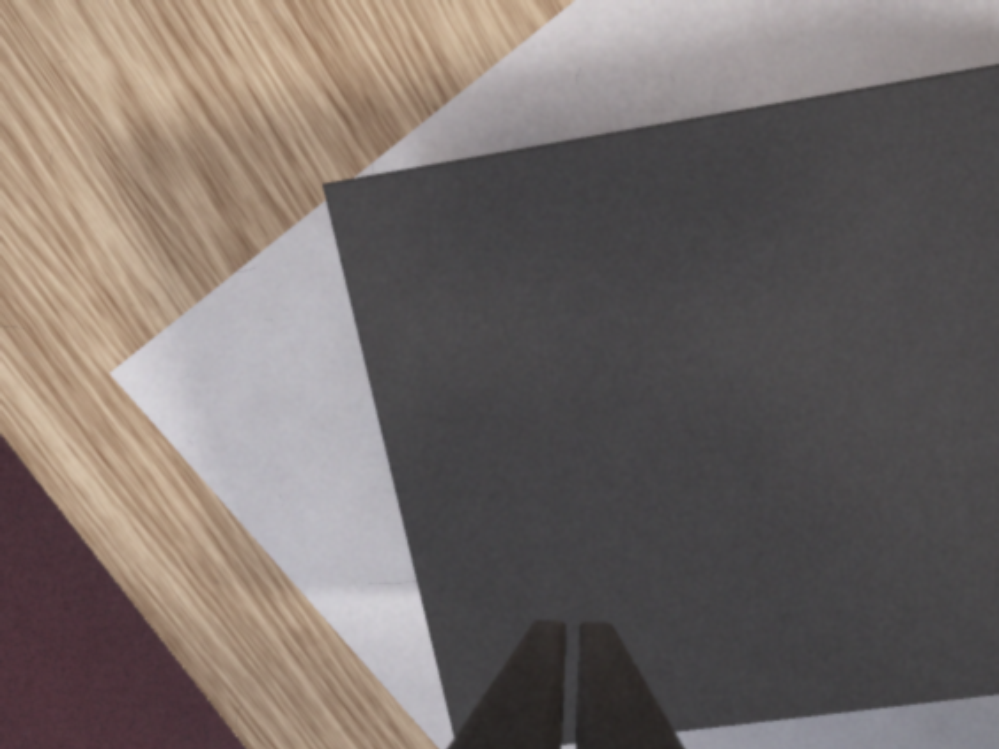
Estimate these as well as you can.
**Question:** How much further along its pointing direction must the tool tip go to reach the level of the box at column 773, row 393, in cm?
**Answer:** 9.9 centimetres

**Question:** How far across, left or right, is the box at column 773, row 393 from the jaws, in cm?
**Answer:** 4.4 centimetres right

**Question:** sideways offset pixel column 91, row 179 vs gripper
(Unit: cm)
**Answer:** 15.9 centimetres left

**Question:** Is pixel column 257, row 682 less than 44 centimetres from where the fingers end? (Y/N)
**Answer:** Y

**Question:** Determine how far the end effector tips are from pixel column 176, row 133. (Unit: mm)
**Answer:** 243 millimetres

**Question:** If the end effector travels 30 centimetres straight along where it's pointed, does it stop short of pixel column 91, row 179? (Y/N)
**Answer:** N

